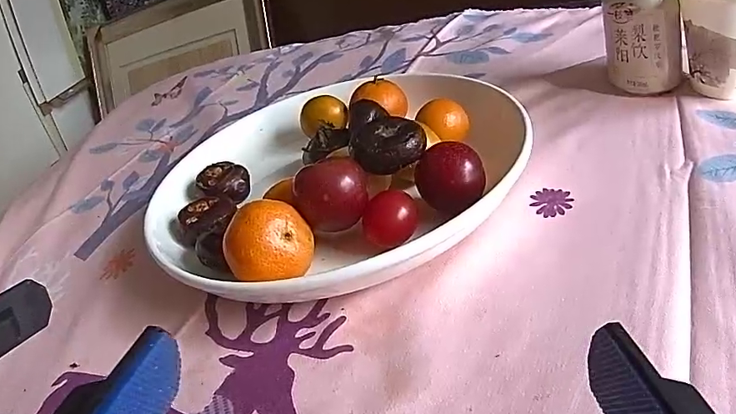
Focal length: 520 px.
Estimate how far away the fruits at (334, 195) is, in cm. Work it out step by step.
Physical size ~ 4.0 cm
Edges: (293, 204), (368, 189)
Size in pixels = sqrt((368 - 293)**2 + (204 - 189)**2) = 76 px
Depth = focal length * physical size / size in pixels = 520 * 4.0 / 76 = 27.4 cm
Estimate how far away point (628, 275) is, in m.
0.223
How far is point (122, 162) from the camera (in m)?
0.508
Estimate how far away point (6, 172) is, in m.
1.162
